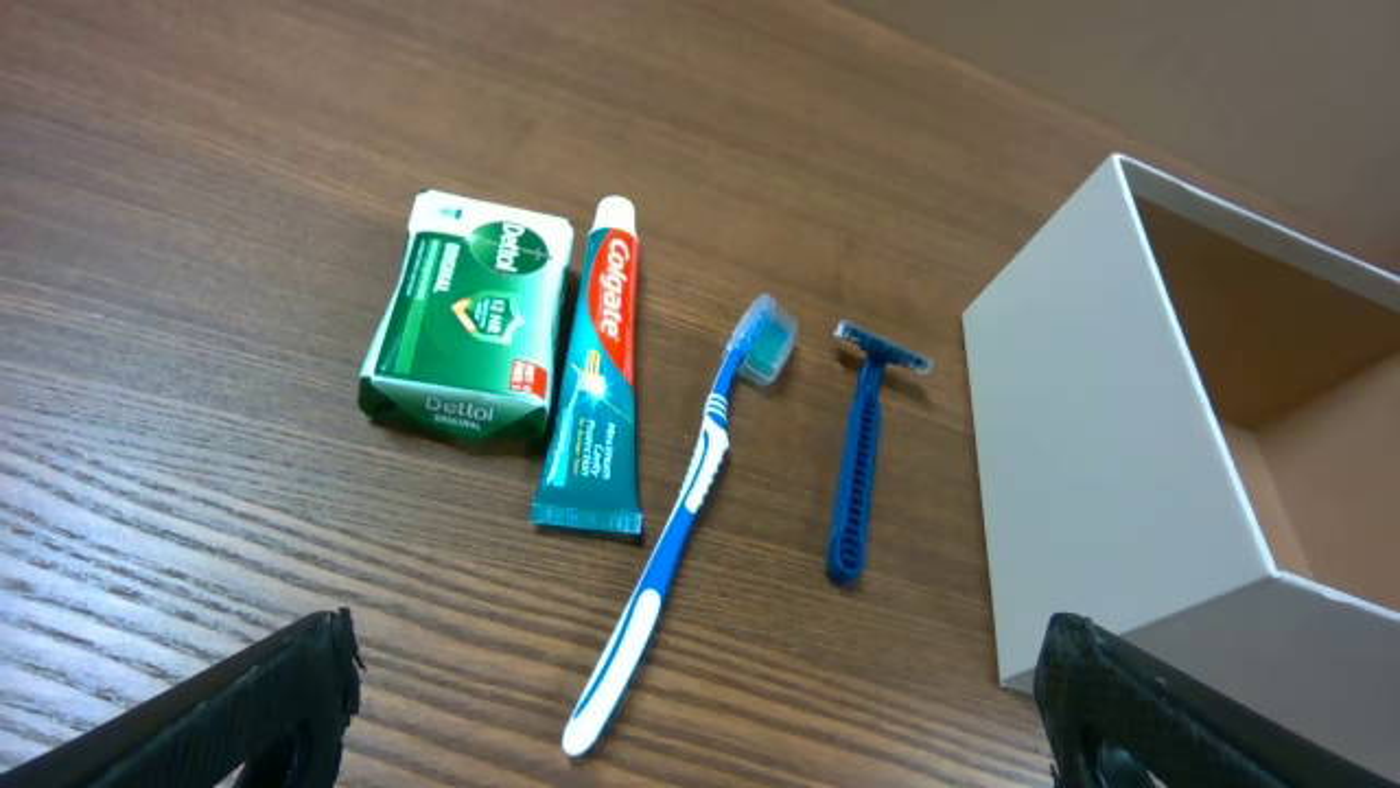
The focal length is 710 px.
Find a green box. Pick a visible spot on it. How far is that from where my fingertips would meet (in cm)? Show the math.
Where the fingertips would meet: at (698, 647), depth ≈ 9.5 cm
Green box: at (460, 360), depth ≈ 21.6 cm
Forward = object depth − fingertip depth = 21.6 − 9.5 = 12.1 cm
Right of the fingertips ≈ -7.3 cm
Down from the fingertips ≈ -4.5 cm
Distance = √(forward² + right² + down²) = √(12.1² + (-7.3)² + (-4.5)²) = 14.8 cm
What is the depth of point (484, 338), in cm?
22.1
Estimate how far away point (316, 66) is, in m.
0.308
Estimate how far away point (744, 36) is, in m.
0.458
